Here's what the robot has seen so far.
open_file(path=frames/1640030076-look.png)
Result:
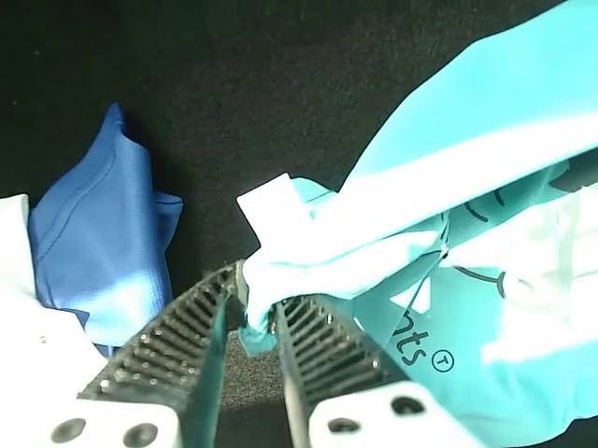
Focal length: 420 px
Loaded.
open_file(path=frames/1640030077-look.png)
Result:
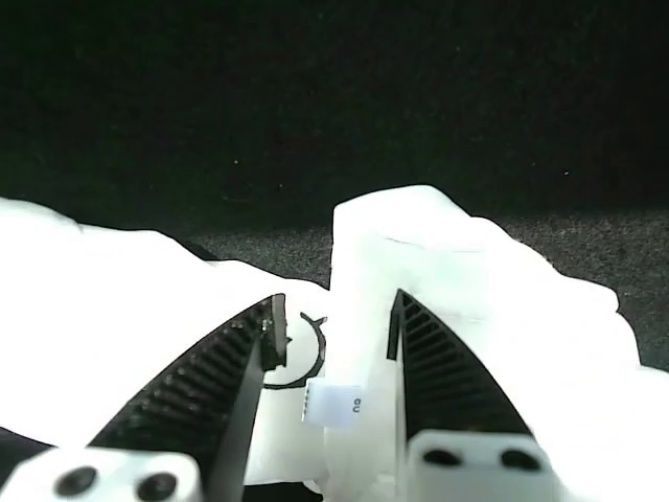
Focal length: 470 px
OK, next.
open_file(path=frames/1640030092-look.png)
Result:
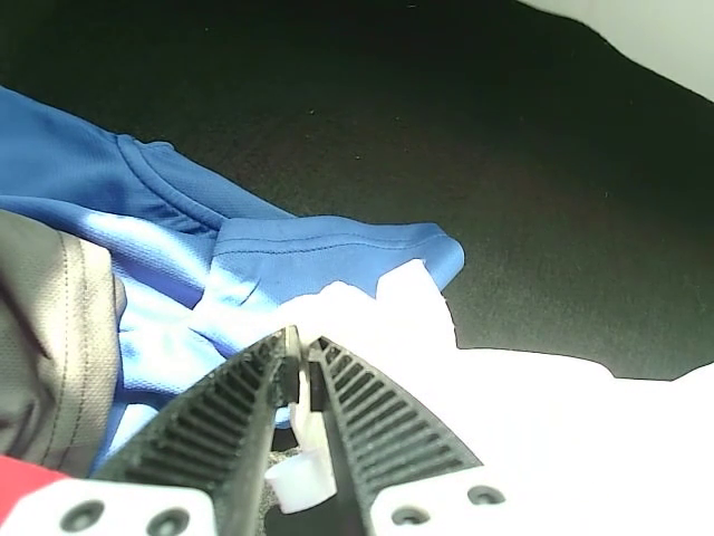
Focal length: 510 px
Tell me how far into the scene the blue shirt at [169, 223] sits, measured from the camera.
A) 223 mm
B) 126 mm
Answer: A)
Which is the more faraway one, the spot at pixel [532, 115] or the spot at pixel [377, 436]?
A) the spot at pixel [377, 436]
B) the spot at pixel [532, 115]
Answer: B)
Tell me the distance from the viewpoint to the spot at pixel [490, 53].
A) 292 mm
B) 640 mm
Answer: A)
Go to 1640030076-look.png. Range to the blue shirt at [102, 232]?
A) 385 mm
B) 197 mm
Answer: B)
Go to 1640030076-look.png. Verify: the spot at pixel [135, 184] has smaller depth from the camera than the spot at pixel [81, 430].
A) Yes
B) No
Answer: B)
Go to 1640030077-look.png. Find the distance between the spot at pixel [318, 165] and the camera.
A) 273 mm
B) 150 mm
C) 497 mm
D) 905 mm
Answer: B)
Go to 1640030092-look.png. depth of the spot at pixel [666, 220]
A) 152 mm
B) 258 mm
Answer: B)
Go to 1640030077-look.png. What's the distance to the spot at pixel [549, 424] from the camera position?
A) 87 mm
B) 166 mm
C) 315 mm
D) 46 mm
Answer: B)
